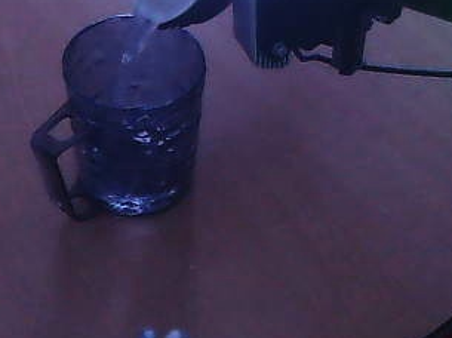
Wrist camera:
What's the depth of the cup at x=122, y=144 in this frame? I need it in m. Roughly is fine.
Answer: The cup at x=122, y=144 sits about 0.36 m away.
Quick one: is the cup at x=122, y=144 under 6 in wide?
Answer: Yes
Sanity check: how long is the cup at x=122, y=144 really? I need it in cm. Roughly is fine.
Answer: 11 cm or so.
